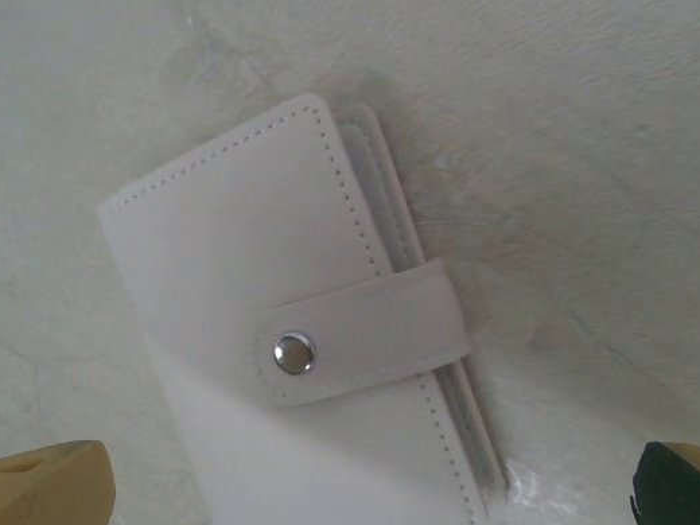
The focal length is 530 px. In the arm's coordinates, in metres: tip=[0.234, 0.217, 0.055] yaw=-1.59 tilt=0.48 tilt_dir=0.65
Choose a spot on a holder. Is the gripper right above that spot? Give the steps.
Holder: pixel (240, 252)
Spot straight below the gripper: (409, 419)
Gap right in the picture ≈ -0.041 m
Gap up in the picture ≈ 0.036 m
Picture right, in the arm's axes = (cos(yaw), sin(yaw)) = (cos(-1.59), sin(-1.59)) = (-0.019, -1.000)
Picture up, in the arm's axes = (-sin(yaw), cos(yaw)) = (1.000, -0.019)
Move = gap right · picture right + gap up · picture up = -0.041 · (-0.019, -1.000) + 0.036 · (1.000, -0.019) = (0.037, 0.040) m
New position = tip + move = (0.234, 0.217) + (0.037, 0.040) = (0.271, 0.257) m
Distance to move = √(0.037² + 0.040²) = 0.054 m
Lined up (within 0.02 m)? 0.054 ≥ 0.02, so no
